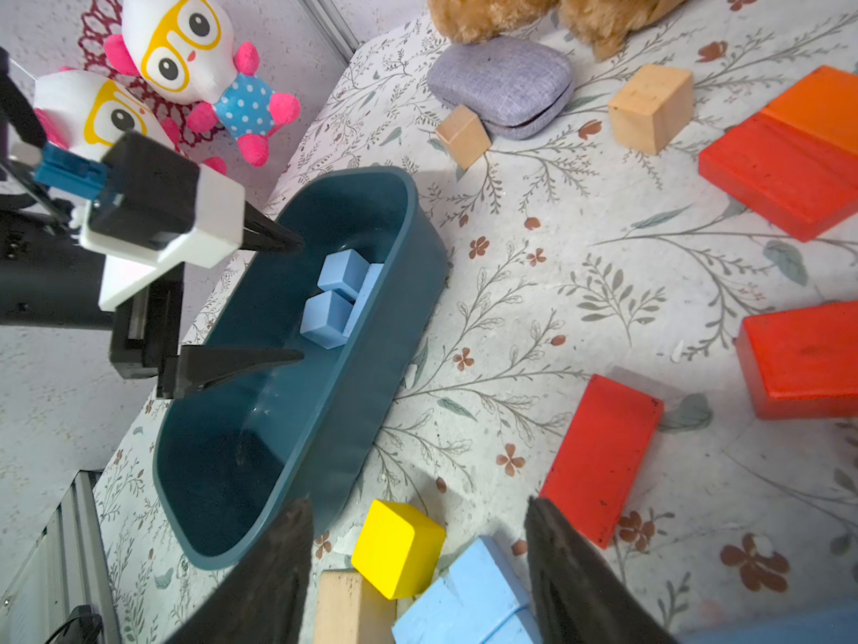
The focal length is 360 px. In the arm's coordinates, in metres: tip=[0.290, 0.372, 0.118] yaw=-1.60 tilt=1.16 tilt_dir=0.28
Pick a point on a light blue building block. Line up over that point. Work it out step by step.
Light blue building block: at (325, 314)
Going straight down, the gripper lands at: (545, 546)
Error right in the picture ≈ -0.130 m
Error up in the picture ≈ 0.144 m
Picture right, in the arm's axes = (cos(yaw), sin(yaw)) = (cos(-1.60), sin(-1.60)) = (-0.029, -1.000)
Picture up, in the arm's axes = (-sin(yaw), cos(yaw)) = (1.000, -0.029)
Move = error right · picture right + error up · picture up = -0.130 · (-0.029, -1.000) + 0.144 · (1.000, -0.029) = (0.148, 0.126) m
Goal = tip + move = (0.290, 0.372) + (0.148, 0.126) = (0.438, 0.498) m
Length of the move = √(0.148² + 0.126²) = 0.194 m
Already lined up (within 0.02 m)? 0.194 ≥ 0.02, so no
